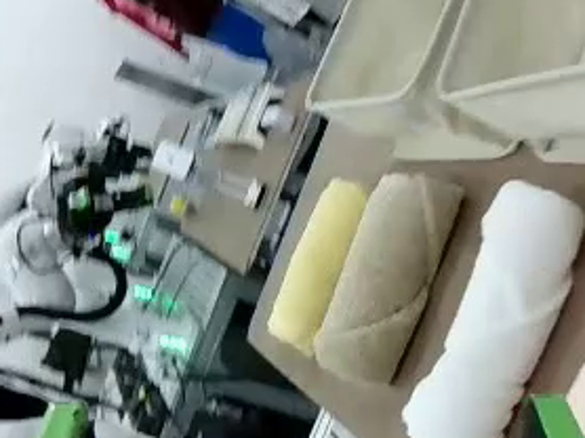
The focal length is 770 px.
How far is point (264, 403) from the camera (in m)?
2.236
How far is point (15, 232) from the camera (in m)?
1.140
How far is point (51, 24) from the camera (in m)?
4.786
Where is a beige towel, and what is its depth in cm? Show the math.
Pixel: (405, 226)
Opposite edges: (348, 378), (425, 178)
Apparent span = √((425 - 348)² + (378 - 178)²) = 214 px
True span ≈ 20.9 cm
Distance from the camera = focal length × true span / apparent span = 770 × 20.9 / 214 = 75.2 cm
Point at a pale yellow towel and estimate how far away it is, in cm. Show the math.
Pixel: (320, 251)
Opposite edges: (288, 341), (346, 181)
Apparent span = √((346 - 288)² + (341 - 181)²) = 170 px
True span ≈ 20.5 cm
Distance from the camera = focal length × true span / apparent span = 770 × 20.5 / 170 = 92.9 cm
